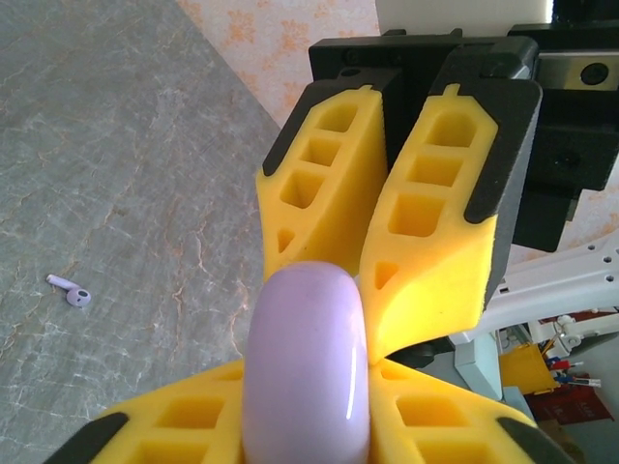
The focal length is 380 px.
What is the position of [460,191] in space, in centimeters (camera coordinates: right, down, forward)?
(3.3, -0.9, 8.1)

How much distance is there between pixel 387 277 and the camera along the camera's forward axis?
82mm

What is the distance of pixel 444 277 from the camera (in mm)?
79

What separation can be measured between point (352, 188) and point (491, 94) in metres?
0.04

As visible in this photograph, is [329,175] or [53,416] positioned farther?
[53,416]

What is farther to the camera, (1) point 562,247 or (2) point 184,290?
(1) point 562,247

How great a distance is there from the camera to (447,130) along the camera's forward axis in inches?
3.74

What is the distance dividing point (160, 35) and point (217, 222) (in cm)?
28.4

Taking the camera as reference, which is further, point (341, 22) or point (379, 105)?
point (341, 22)

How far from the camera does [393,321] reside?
0.266ft

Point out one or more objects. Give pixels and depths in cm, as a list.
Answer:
- tiny lavender earbud (70, 291): 27.6 cm
- smooth lavender oval case (308, 358): 5.5 cm

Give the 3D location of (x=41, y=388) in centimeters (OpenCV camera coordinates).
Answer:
(-17.2, 10.2, 24.6)

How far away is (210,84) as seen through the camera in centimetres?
54.6

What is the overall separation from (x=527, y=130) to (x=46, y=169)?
350 mm

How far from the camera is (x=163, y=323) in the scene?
1.085 feet

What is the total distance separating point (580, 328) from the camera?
1.18 metres

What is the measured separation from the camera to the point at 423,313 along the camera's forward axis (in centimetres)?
8.4

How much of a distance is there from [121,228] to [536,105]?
1.103 feet
